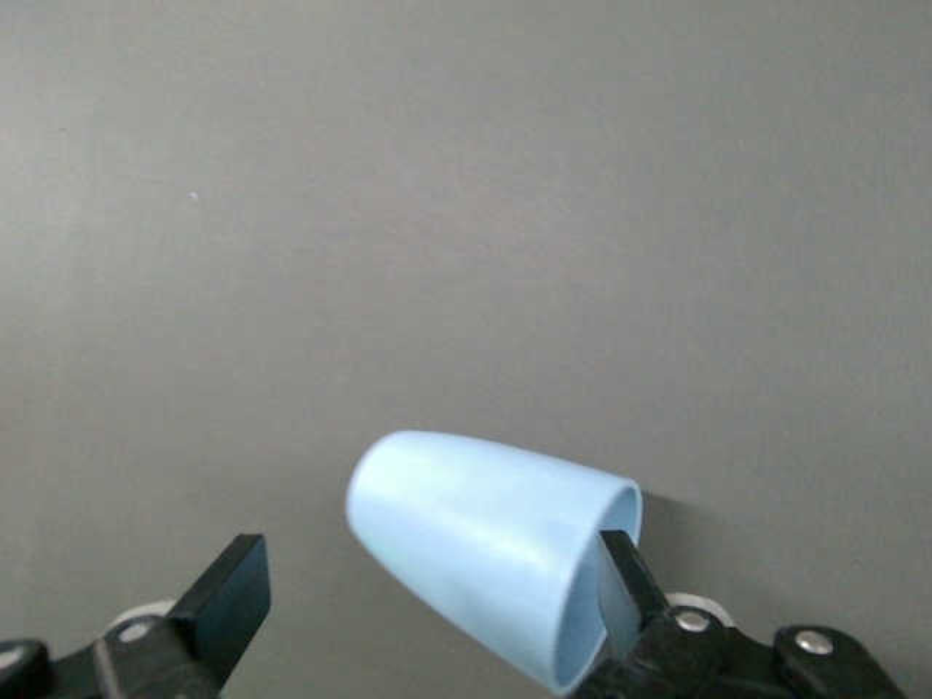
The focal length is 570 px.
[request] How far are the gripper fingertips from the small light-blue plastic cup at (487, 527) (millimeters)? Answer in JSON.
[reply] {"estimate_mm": 28}
